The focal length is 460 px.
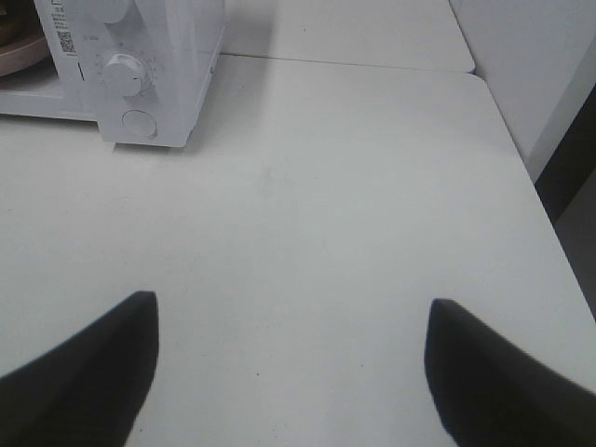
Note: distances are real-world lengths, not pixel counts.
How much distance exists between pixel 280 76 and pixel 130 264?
34.9cm

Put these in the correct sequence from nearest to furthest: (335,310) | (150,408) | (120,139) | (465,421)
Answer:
(465,421) → (150,408) → (335,310) → (120,139)

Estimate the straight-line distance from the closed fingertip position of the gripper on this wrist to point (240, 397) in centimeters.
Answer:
26.5

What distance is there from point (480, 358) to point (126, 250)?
1.311 feet

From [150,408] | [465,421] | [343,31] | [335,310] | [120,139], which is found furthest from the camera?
[343,31]

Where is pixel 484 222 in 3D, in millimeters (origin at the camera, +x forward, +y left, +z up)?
(493, -195, -16)

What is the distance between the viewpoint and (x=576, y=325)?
16.37 inches

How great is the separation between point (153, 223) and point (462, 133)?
1.279 ft

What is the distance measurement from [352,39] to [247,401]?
0.574 m

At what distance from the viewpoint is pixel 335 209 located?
19.34 inches

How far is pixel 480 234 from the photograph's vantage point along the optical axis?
1.579 ft

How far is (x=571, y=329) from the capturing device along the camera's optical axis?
1.353ft

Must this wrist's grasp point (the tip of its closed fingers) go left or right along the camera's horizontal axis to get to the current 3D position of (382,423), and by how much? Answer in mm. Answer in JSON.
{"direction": "right", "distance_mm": 62}

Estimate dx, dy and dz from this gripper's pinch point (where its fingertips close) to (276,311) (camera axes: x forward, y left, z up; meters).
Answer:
(0.286, 0.020, -0.060)

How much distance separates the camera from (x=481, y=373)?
9.4 cm

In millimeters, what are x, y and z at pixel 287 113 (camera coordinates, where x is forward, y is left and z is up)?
(599, 15, 121)

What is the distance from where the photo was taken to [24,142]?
53.2 centimetres

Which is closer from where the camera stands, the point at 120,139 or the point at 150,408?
the point at 150,408

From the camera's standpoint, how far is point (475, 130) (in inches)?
23.52

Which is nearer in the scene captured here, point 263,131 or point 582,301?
point 582,301

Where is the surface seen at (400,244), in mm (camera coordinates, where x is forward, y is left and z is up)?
(465, -102, -38)

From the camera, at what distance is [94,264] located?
42.9 centimetres

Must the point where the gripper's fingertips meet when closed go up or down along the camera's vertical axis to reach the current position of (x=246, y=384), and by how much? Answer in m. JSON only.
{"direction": "down", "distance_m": 0.106}

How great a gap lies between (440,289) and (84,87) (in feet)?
1.301

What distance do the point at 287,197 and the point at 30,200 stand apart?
0.260 meters

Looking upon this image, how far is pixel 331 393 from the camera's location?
1.186 feet

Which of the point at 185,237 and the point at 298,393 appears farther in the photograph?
the point at 185,237
